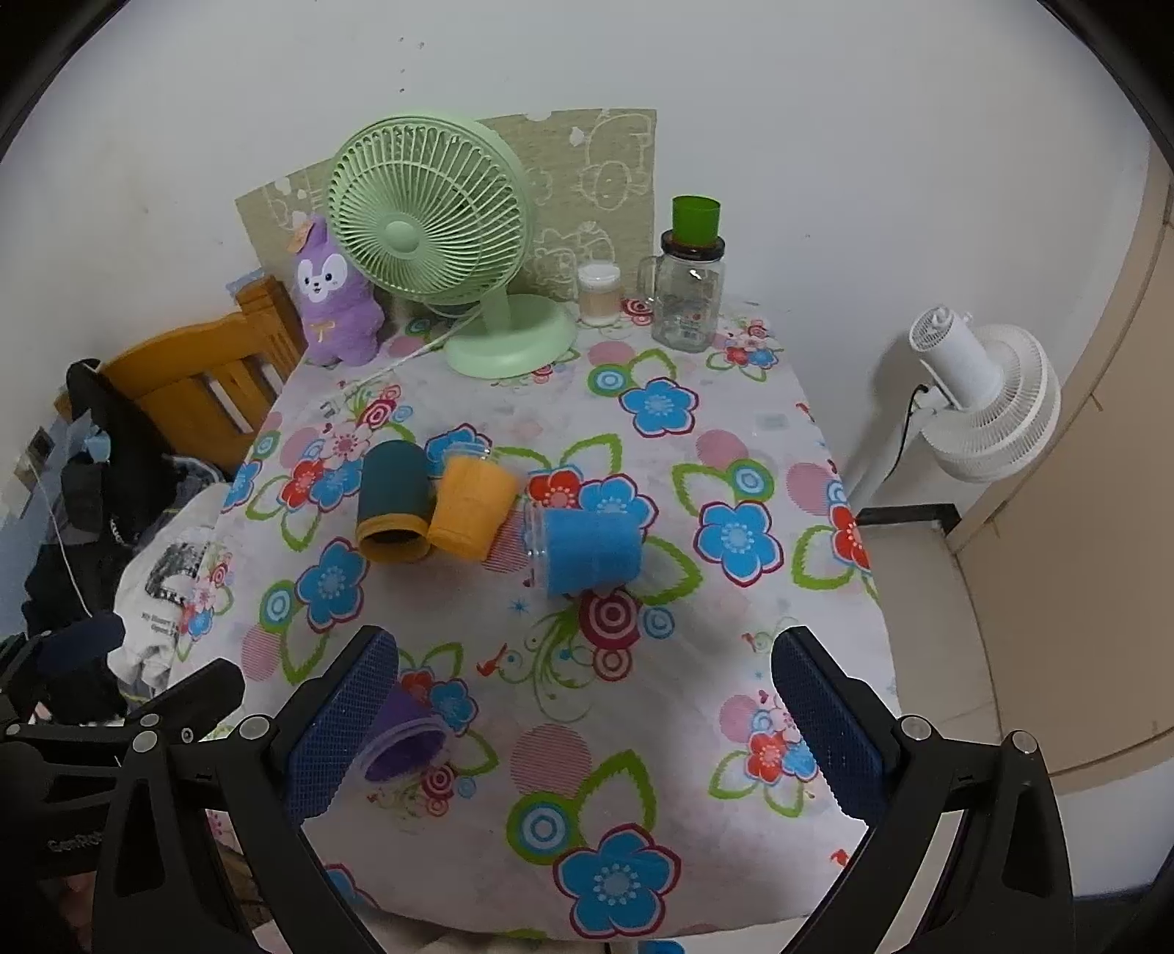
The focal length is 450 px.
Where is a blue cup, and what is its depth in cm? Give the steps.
Position in the image: (577, 551)
Opposite edges: (526, 547), (640, 555)
Size in the image = sqrt((640 - 526)^2 + (555 - 547)^2) = 114 px
Real size ≈ 8.5 cm
Distance from the camera = focal length * real size / size in the image = 450 * 8.5 / 114 = 33.6 cm
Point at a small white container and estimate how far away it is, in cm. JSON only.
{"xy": [596, 276], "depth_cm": 52.0}
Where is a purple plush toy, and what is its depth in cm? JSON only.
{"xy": [340, 312], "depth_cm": 50.6}
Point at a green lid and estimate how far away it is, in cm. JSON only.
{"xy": [695, 213], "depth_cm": 39.3}
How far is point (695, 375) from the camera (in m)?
0.51
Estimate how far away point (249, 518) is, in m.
0.43
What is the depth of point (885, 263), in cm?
52.5
